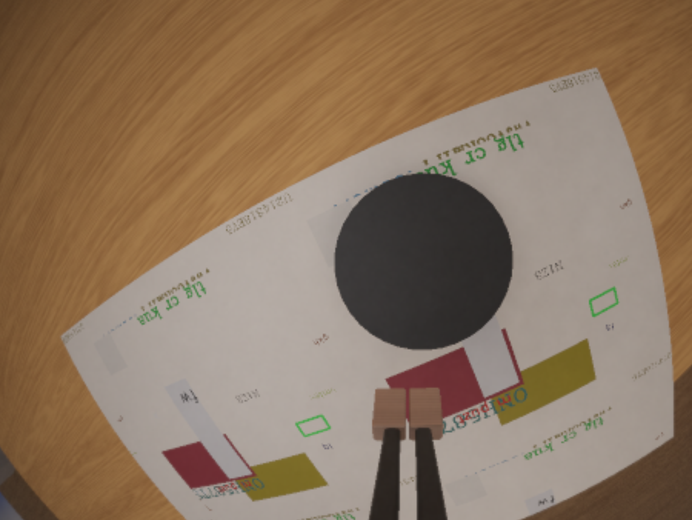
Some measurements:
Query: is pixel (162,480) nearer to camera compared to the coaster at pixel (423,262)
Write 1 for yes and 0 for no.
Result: 0
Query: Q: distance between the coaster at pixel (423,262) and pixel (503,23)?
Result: about 14 cm
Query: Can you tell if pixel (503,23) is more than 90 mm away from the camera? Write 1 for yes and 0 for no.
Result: 1
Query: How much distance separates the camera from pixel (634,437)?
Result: about 18 cm
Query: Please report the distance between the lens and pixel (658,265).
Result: about 16 cm
